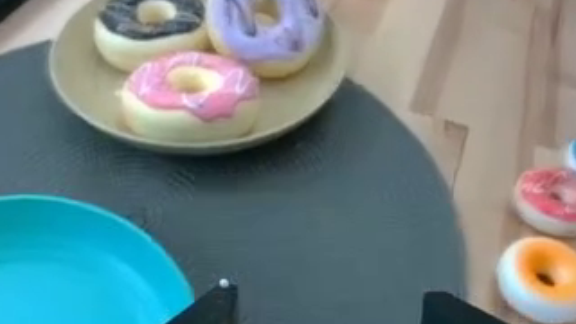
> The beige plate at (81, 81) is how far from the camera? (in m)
About 0.391 m.
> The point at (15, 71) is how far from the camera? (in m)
About 0.415 m.
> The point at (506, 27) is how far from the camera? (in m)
About 0.486 m.
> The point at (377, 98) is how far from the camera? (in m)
About 0.415 m.
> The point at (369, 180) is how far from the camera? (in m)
About 0.356 m.
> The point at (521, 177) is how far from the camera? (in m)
About 0.351 m.
